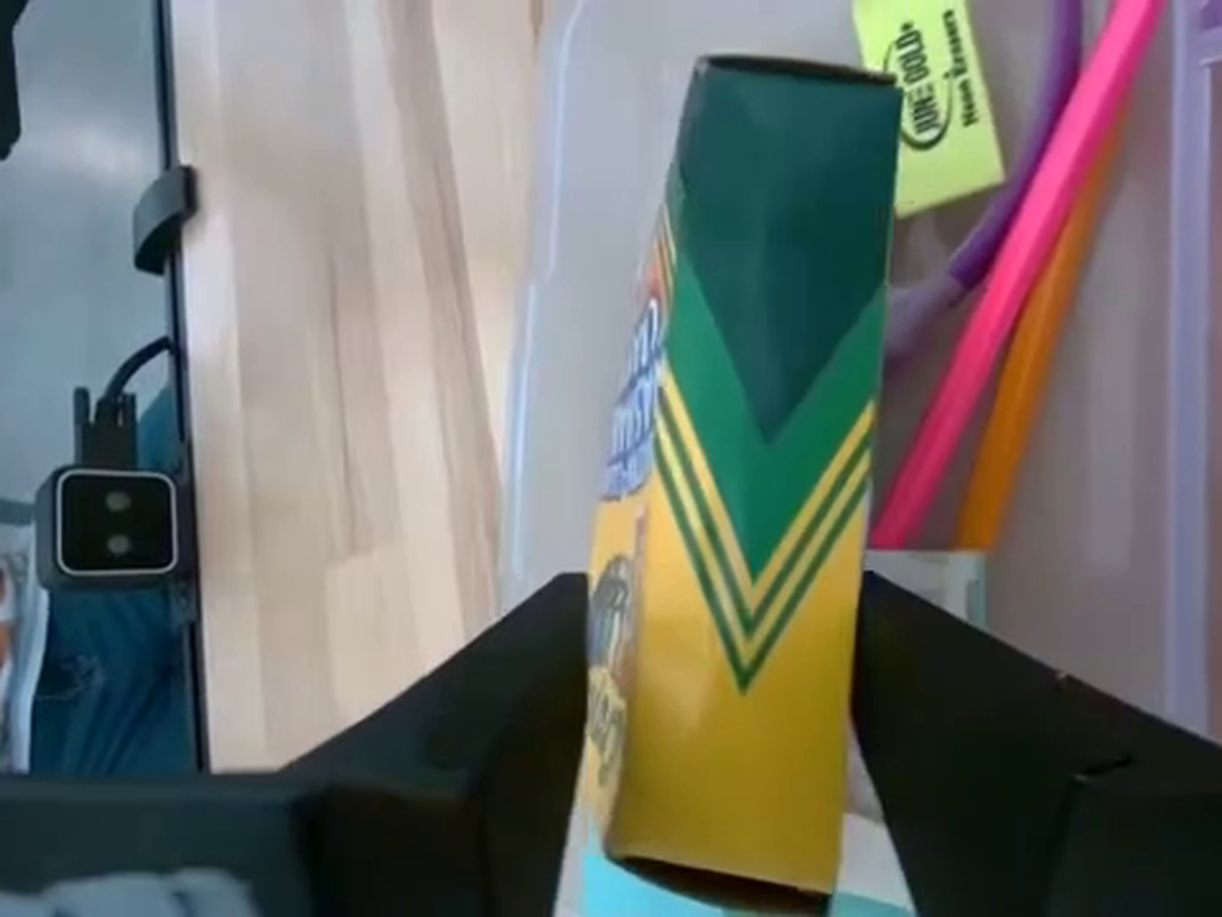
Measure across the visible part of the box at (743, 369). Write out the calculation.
True size ~ 8.4 cm
Endpoints: (701, 870), (769, 61)
Apparent size = sqrt((769 - 701)**2 + (870 - 61)**2) = 812 px
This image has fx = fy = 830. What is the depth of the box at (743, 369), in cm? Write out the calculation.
Distance from the camera = focal length * true size / apparent size = 830 * 8.4 / 812 = 8.6 cm
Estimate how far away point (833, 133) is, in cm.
8.8
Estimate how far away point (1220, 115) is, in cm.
13.8
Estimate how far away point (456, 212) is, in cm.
26.6
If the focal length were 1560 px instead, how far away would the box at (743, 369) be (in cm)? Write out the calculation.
Distance from the camera = focal length * true size / apparent size = 1560 * 8.4 / 812 = 16.1 cm
